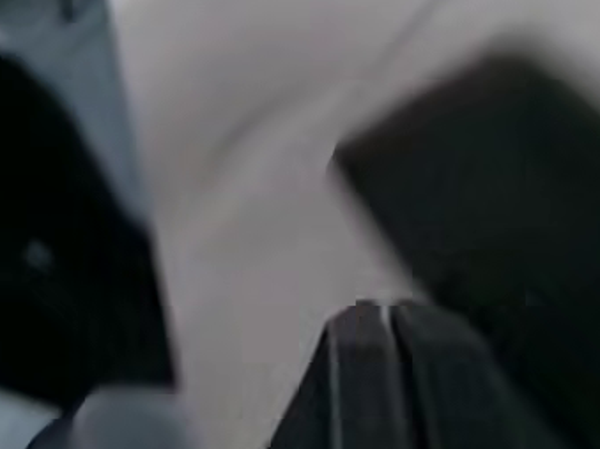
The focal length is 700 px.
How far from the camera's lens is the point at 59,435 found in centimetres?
44.0

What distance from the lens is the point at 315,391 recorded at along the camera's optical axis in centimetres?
6.9

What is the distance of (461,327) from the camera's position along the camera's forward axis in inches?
3.08

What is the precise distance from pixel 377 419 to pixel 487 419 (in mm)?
10

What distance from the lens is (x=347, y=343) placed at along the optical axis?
74 millimetres

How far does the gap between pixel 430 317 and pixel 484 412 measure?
0.017 m

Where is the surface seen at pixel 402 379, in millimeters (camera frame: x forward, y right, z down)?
(70, 10, 16)

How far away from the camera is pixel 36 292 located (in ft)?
2.818

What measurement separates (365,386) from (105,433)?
400mm

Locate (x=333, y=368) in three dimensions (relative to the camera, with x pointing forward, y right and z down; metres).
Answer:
(0.070, 0.003, 0.015)

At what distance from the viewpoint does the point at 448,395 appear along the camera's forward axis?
0.220ft

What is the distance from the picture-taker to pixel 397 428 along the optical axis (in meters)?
0.063

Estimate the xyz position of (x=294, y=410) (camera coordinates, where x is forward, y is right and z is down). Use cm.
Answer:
(7.0, 0.0, 1.9)

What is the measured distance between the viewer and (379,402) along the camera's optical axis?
0.216ft

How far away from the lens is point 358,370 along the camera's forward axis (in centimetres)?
7.0
